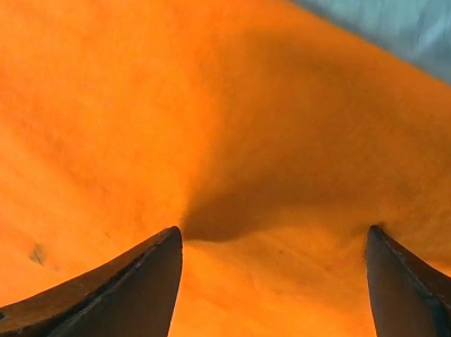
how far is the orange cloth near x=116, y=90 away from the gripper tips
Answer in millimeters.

67 mm

